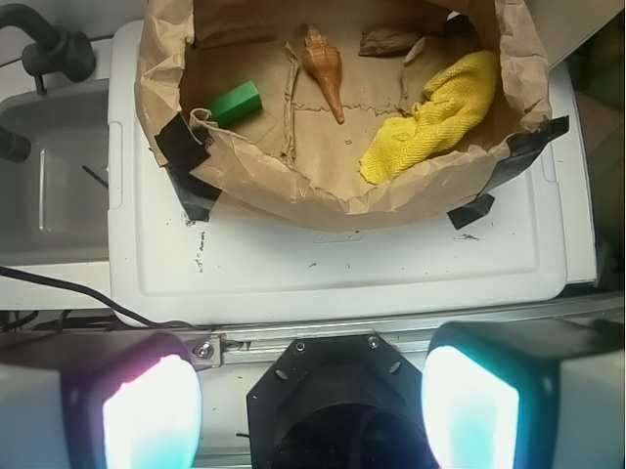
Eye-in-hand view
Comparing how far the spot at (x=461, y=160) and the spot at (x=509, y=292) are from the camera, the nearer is the spot at (x=461, y=160).
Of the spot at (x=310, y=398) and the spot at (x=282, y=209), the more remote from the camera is the spot at (x=310, y=398).
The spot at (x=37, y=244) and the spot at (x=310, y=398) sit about 29 centimeters from each other.
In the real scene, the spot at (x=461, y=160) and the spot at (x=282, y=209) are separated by 10 centimeters, point to point.
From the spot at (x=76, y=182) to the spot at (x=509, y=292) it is 41 centimeters.
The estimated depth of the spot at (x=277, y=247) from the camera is 29 centimeters.
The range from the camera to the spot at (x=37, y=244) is 30 centimeters.
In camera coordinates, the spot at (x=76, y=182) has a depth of 30 centimeters.
